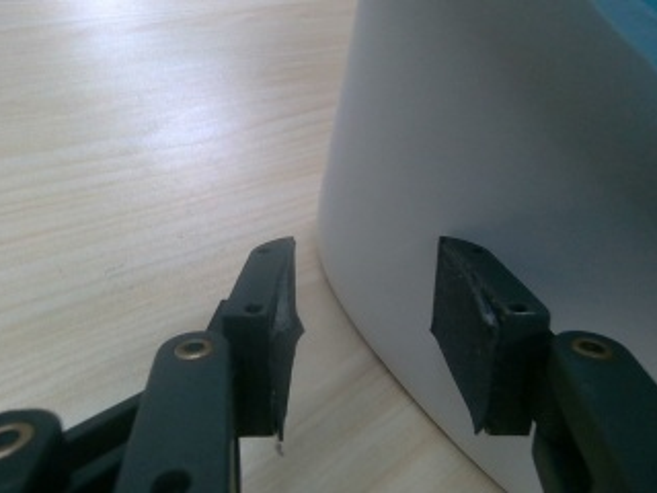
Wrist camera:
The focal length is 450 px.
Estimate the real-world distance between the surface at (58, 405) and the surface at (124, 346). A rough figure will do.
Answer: approx. 26 mm
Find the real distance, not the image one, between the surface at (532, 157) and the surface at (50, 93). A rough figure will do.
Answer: approx. 248 mm
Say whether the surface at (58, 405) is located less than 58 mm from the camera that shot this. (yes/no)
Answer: no
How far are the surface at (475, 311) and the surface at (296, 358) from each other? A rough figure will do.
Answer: approx. 94 mm
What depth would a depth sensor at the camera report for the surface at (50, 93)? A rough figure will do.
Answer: approx. 233 mm
